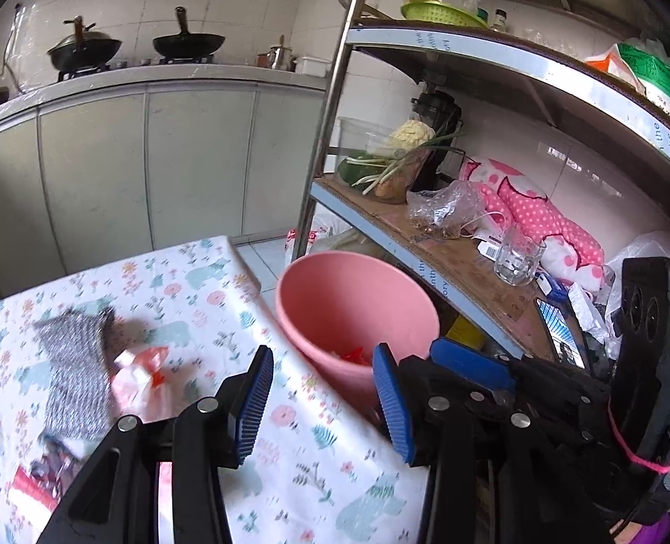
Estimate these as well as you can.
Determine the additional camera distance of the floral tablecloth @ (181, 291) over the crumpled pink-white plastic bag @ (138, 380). 14.0 cm
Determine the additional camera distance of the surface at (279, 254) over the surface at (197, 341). 97.9 cm
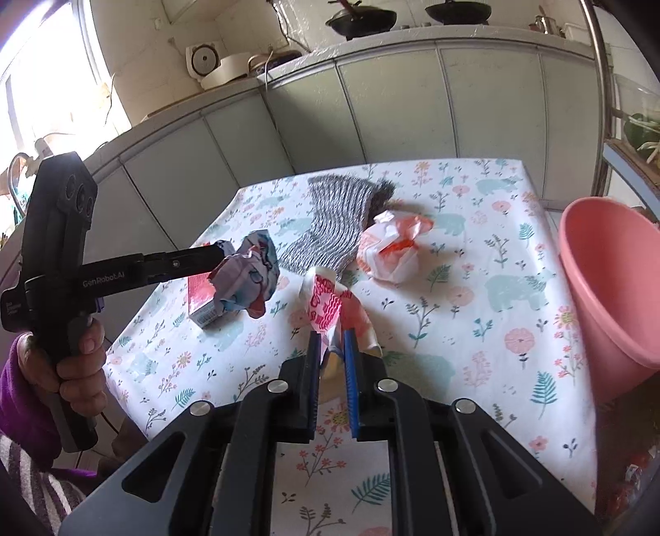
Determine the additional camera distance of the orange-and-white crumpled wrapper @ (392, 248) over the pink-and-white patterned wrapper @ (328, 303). 4.2 cm
